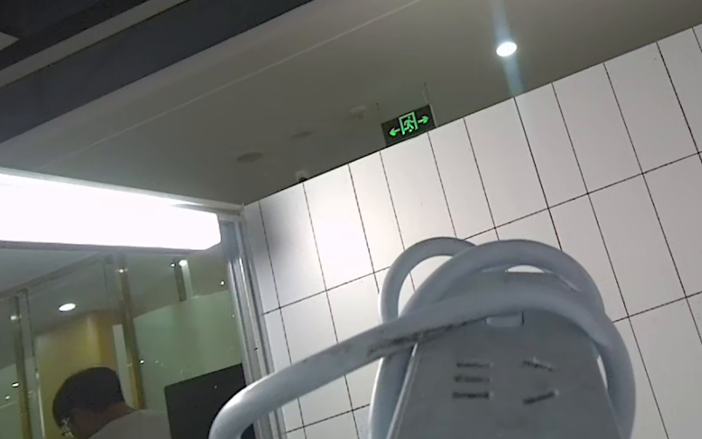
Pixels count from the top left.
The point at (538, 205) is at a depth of 0.808 metres.
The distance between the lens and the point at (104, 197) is 0.773 metres.
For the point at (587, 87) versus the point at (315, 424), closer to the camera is the point at (587, 87).
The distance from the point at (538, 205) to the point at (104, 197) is 0.535 metres.
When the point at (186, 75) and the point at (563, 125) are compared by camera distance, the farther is the point at (186, 75).
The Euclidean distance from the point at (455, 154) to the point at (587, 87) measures 0.218 metres.
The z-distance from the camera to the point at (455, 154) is 0.870 metres.
